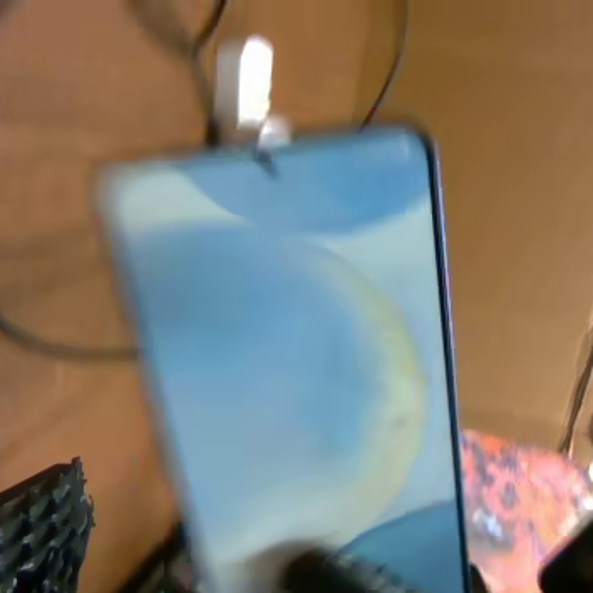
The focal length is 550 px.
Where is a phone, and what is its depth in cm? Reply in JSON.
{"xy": [278, 242], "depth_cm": 13.5}
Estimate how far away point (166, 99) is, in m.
0.381
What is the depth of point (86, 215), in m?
0.328
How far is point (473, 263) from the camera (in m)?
0.865
